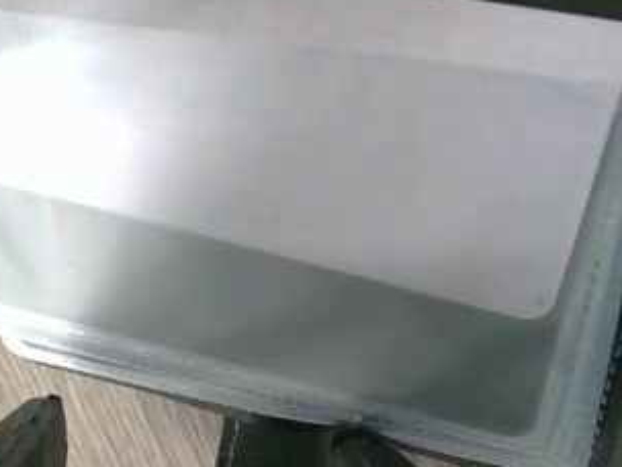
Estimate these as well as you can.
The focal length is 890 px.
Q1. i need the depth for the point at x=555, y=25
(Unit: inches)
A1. About 3.6 inches from the camera.

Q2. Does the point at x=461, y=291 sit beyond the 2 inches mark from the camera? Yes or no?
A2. Yes

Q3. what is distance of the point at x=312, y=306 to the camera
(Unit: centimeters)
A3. Close to 11.5 centimeters.

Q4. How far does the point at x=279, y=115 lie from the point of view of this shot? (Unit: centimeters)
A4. It's about 10.3 centimeters away.

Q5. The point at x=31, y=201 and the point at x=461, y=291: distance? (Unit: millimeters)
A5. 59 millimeters

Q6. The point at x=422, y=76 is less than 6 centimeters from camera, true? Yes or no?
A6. No

